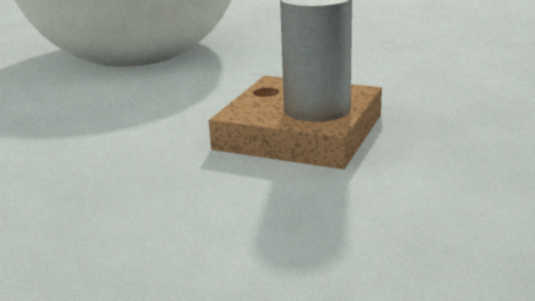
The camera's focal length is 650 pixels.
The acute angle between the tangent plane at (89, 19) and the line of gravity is 21°.
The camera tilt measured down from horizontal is 25°.
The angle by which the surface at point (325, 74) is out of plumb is 0°.
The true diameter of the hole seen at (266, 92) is 1.6cm.
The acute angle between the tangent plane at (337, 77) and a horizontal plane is 90°.
